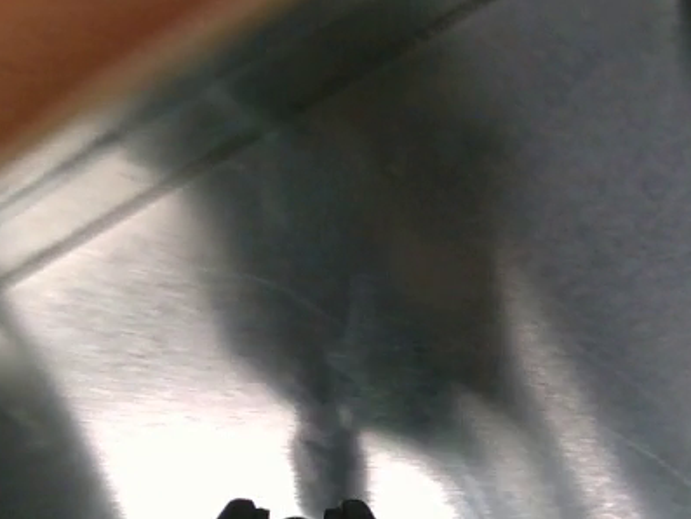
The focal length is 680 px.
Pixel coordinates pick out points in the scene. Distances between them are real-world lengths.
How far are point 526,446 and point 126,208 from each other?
3.18 inches

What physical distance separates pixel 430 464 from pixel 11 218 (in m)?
0.089

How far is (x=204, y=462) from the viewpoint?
0.403 ft

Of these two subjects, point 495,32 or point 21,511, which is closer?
point 495,32

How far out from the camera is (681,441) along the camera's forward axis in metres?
0.110

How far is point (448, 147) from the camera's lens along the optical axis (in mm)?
111

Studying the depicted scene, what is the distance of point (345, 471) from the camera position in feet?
0.391

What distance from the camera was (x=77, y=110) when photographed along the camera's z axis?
0.396 ft

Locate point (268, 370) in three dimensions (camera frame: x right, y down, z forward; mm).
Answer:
(-14, 20, 119)

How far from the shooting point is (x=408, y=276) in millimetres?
114

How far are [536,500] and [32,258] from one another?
0.100 m

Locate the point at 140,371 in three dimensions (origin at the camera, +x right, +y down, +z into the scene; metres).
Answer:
(-0.038, 0.021, 0.123)

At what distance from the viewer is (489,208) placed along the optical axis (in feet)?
0.365

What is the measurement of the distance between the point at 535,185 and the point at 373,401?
44 millimetres

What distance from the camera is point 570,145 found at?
0.109 meters

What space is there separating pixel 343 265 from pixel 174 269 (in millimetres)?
30

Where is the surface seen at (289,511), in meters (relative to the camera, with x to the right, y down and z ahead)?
(-0.010, 0.046, 0.122)

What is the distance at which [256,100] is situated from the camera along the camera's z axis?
0.116 m

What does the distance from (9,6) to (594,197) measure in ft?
0.348
